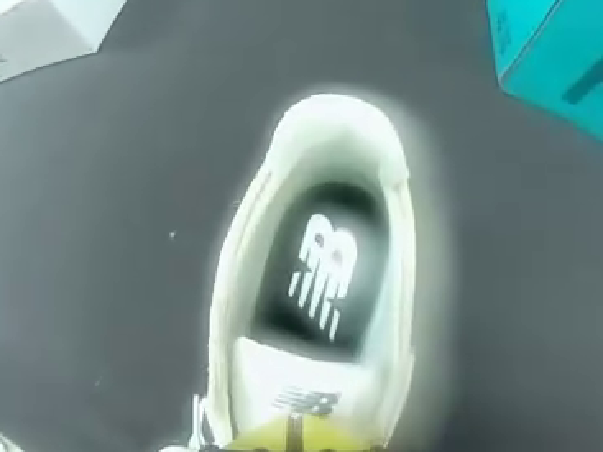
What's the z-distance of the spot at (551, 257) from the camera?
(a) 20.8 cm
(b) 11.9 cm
a
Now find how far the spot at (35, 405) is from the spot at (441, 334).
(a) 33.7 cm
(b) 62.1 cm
a
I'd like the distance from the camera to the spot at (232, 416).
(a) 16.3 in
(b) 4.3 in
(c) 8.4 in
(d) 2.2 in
b
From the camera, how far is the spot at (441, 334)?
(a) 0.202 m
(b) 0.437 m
a
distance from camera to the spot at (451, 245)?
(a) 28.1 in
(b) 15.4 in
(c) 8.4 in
c
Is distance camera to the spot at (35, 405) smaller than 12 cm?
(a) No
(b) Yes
a
